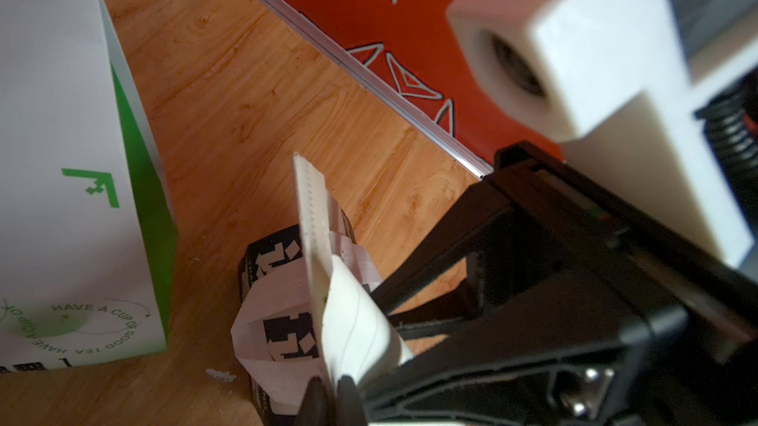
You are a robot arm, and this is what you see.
**Question:** Point the gripper at the white-and-green bag @ 14,182: going by the camera picture, up or down? Answer in JSON.
**Answer:** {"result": "up"}

**Question:** After a 12cm push forward along its pointing axis, is the end effector still shy of the white-and-green bag @ 14,182? Answer in JSON.
**Answer:** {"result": false}

**Question:** Relative move from jaws to the white takeout receipt @ 355,325? [centimetres] Answer in JSON. Use signs: + is right and up and forward.
**Answer:** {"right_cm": 0.8, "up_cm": 1.2, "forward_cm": 1.3}

**Question:** The white-and-green bag @ 14,182 on the left side of the tool? Answer in JSON.
**Answer:** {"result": true}

